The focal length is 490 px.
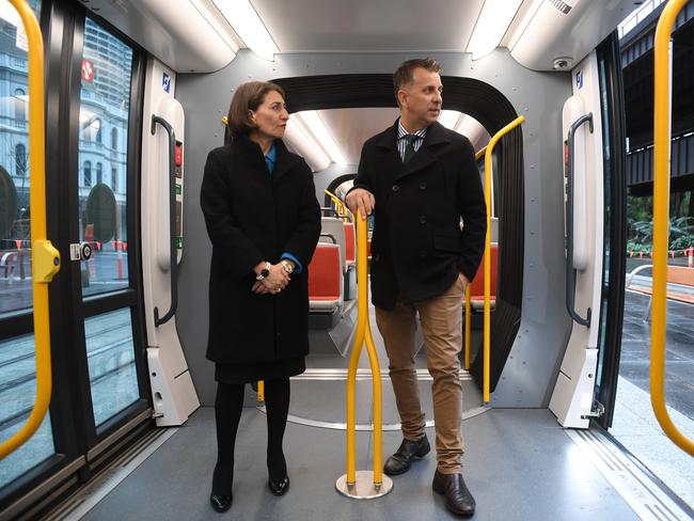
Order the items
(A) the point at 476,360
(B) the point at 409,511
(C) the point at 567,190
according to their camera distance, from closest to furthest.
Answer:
(B) the point at 409,511
(C) the point at 567,190
(A) the point at 476,360

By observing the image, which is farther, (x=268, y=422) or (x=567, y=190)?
(x=567, y=190)

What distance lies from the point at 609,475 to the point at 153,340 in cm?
260

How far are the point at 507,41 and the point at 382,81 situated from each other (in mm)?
844

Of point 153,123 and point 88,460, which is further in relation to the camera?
point 153,123

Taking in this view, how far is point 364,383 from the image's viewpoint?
3.83 metres

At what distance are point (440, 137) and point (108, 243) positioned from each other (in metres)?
1.91

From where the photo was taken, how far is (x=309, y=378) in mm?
3996

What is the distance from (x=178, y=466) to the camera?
2.49 meters

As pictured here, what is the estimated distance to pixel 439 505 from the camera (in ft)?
6.91

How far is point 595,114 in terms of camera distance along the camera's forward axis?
9.30ft

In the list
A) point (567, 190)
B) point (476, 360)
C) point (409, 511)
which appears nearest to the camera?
point (409, 511)

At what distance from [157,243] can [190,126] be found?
86cm

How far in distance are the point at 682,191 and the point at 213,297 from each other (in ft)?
81.7

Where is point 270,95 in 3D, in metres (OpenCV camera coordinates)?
(-0.32, -0.68, 2.02)

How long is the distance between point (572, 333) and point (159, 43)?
3039mm

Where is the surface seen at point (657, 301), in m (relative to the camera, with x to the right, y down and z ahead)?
(0.76, 0.10, 1.20)

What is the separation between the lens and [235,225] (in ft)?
6.55

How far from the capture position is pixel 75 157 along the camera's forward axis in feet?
7.60

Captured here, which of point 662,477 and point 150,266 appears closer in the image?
point 662,477

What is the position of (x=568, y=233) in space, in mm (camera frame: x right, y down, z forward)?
(1268, -156, 2791)

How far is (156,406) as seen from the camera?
9.77 ft

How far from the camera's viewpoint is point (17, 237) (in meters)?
2.01
